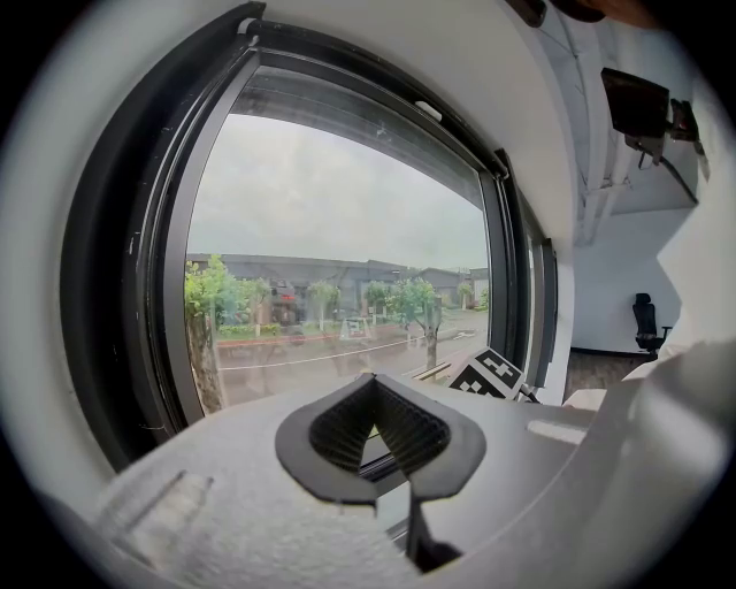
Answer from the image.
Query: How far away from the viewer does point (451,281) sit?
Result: 0.47 meters
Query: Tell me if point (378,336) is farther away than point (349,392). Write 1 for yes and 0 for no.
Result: 1
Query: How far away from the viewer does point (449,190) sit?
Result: 0.46 meters
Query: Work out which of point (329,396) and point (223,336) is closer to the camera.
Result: Point (329,396)
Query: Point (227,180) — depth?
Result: 0.20 meters
